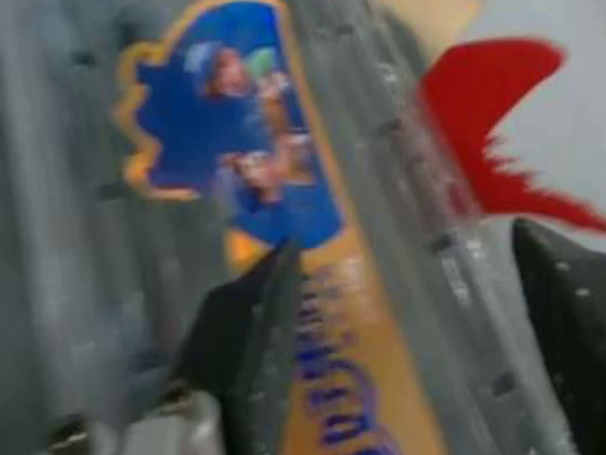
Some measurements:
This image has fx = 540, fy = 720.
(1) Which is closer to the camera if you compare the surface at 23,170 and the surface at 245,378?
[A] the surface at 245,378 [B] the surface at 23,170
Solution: A
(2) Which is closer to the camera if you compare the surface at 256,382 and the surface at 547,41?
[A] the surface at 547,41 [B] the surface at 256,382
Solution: B
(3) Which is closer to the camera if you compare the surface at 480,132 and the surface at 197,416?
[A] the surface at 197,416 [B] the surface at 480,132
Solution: A
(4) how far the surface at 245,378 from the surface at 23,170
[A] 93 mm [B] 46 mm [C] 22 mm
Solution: A
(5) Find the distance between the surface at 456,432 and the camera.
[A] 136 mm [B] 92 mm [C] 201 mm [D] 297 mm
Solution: C
